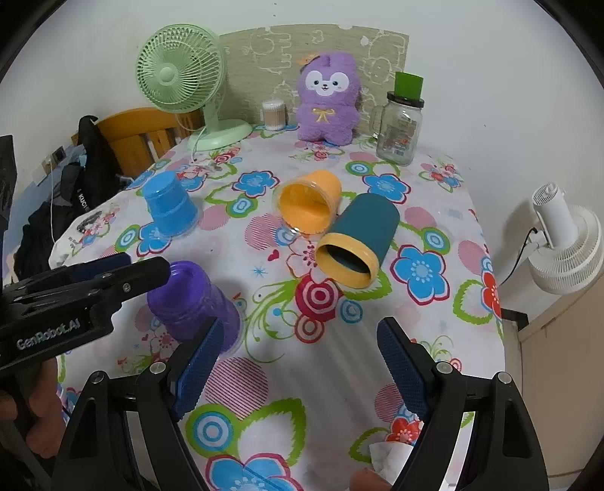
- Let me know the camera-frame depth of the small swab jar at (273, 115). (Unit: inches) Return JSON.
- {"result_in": 19.4}
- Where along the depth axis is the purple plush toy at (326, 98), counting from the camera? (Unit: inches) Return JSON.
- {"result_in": 15.2}
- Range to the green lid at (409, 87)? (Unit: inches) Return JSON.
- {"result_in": 11.3}
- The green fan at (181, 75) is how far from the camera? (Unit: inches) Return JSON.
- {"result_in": 11.6}
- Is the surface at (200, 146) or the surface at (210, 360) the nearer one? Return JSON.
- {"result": "surface at (210, 360)"}
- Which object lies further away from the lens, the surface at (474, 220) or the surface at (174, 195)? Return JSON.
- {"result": "surface at (474, 220)"}
